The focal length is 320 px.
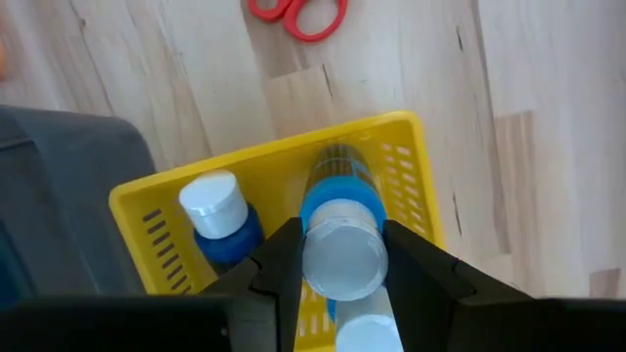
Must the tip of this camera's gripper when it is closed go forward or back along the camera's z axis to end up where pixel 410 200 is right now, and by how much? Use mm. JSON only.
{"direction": "forward", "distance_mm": 59}

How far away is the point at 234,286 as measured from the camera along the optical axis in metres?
0.062

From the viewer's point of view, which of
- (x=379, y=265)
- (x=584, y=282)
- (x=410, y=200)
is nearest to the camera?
(x=379, y=265)

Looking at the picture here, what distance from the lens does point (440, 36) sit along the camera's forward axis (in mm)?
184

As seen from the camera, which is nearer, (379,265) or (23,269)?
(379,265)

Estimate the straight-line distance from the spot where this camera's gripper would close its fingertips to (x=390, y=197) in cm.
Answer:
9.6

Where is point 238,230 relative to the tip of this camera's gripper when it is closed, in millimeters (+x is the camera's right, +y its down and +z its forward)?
(-47, 7, 45)

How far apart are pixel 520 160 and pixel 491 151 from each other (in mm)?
20

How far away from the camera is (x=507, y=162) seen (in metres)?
0.198

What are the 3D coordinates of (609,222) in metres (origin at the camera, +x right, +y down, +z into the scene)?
(0.191, 0.029, 0.202)

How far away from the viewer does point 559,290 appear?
8.46 inches

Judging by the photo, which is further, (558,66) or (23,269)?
(23,269)

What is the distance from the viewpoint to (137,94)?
20.0 centimetres

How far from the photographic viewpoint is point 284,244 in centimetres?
8.3

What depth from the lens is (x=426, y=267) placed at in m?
0.070

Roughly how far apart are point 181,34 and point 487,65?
0.184 m

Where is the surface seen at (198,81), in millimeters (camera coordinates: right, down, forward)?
(-71, -60, 197)

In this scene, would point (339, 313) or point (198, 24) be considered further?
point (198, 24)

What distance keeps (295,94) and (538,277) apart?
0.203 m

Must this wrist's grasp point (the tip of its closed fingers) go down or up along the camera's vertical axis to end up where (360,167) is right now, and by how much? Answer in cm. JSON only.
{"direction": "up", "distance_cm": 2.3}

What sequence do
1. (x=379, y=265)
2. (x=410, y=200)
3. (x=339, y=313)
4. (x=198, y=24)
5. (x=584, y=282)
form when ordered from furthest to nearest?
1. (x=584, y=282)
2. (x=198, y=24)
3. (x=410, y=200)
4. (x=339, y=313)
5. (x=379, y=265)

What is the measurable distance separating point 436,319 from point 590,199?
203 millimetres

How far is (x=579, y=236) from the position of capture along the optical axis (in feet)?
0.674

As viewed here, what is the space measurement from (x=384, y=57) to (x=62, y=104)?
8.16 inches

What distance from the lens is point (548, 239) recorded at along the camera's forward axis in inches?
8.16

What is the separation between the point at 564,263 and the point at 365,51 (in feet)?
0.630

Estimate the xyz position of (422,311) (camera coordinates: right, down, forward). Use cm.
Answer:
(2.5, 3.0, 7.1)
